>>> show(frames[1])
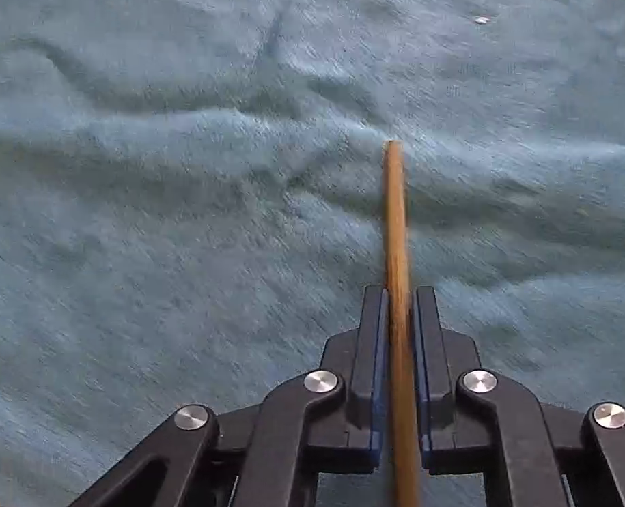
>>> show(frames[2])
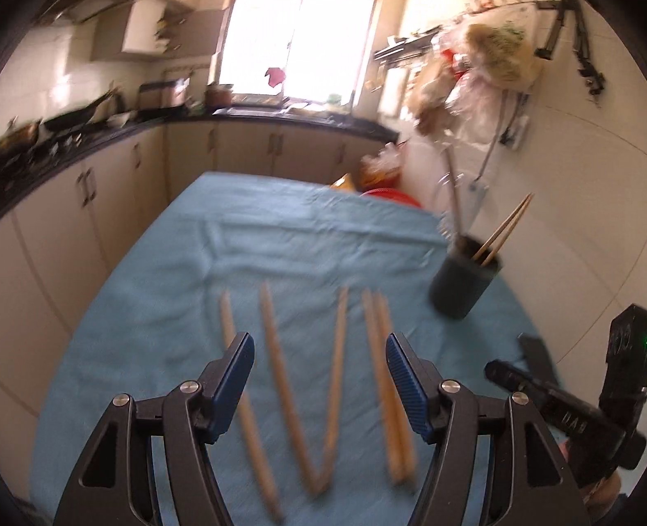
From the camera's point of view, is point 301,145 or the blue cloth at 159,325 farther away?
point 301,145

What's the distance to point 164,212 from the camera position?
0.385 m

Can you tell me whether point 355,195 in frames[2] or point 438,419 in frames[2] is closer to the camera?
point 438,419 in frames[2]

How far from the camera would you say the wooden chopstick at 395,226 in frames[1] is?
0.135 m

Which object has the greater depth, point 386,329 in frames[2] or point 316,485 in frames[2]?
point 386,329 in frames[2]

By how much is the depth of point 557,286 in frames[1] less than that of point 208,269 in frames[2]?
0.166 m

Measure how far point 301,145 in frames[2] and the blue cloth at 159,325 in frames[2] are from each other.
1.376 m

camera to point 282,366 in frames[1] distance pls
0.132 m

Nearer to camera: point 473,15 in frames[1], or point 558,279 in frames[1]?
point 558,279 in frames[1]

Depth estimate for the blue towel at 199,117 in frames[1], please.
0.150 m

